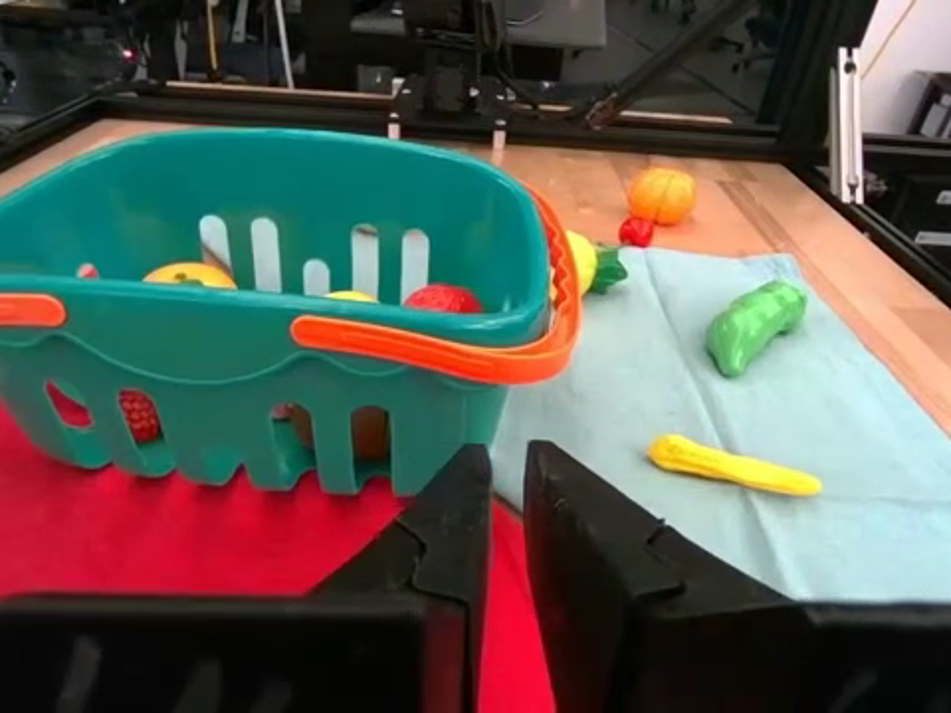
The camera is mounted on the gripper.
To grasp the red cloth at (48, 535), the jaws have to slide left.
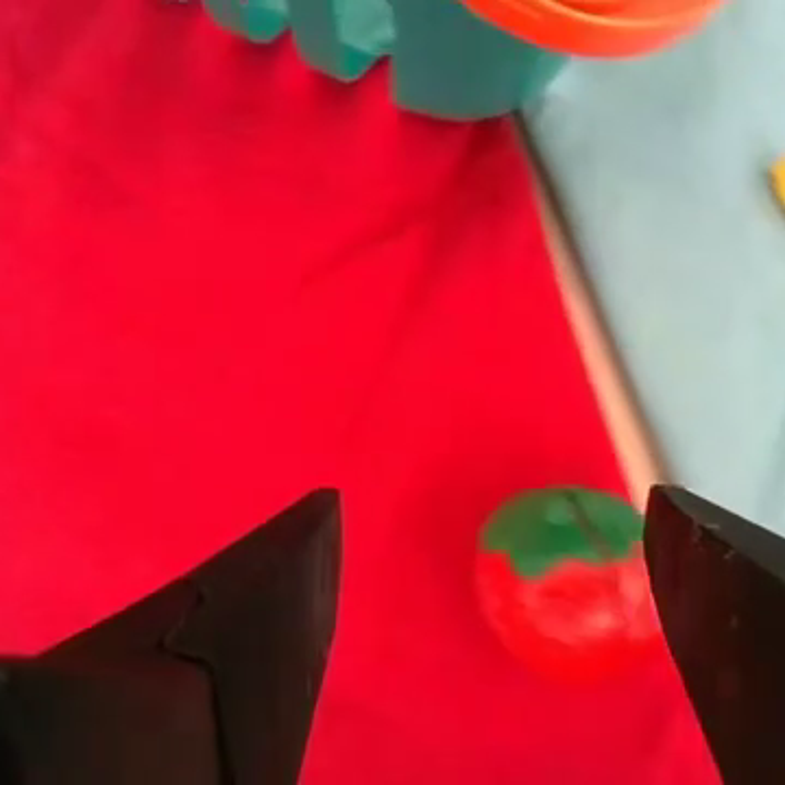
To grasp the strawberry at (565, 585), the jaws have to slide right.
